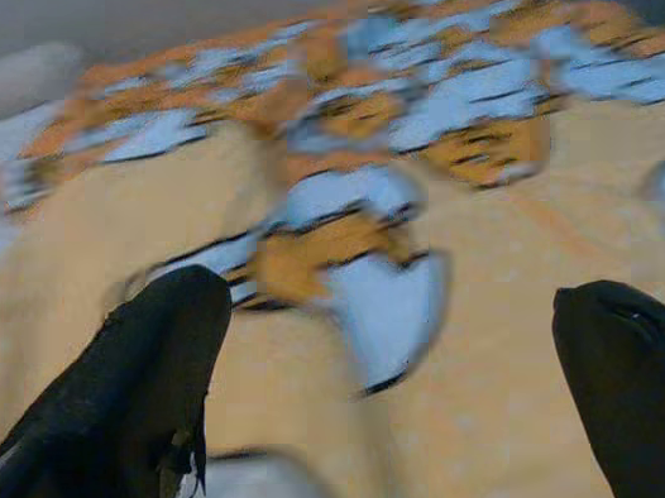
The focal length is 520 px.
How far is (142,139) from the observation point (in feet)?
1.65

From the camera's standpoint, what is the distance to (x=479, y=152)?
451 mm

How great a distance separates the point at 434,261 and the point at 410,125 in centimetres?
22.4

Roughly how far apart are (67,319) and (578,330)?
0.36m

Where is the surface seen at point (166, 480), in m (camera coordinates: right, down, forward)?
(-0.024, 0.033, 0.073)

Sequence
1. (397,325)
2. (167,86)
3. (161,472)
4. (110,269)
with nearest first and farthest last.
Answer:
(161,472) → (397,325) → (110,269) → (167,86)

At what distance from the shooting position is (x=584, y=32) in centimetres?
63.1

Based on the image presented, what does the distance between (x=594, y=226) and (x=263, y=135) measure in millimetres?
391

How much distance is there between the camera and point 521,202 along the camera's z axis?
37.6cm

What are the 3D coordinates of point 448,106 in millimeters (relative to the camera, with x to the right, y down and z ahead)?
(123, -151, 547)

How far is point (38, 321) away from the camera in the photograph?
1.226 feet

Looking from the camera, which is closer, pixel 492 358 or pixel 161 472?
pixel 161 472

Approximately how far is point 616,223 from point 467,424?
174mm

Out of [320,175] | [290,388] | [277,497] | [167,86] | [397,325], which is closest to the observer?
[277,497]

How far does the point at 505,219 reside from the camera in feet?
1.20

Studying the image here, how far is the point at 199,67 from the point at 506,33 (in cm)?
57.5

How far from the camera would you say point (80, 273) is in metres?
0.39

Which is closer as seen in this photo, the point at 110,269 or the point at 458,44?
the point at 110,269

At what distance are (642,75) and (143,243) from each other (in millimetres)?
484

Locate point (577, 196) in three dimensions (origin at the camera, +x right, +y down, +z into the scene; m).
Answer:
(0.175, -0.038, 0.364)

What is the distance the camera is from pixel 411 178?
444mm

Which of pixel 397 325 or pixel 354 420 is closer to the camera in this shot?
pixel 354 420

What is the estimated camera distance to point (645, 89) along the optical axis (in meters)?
0.47
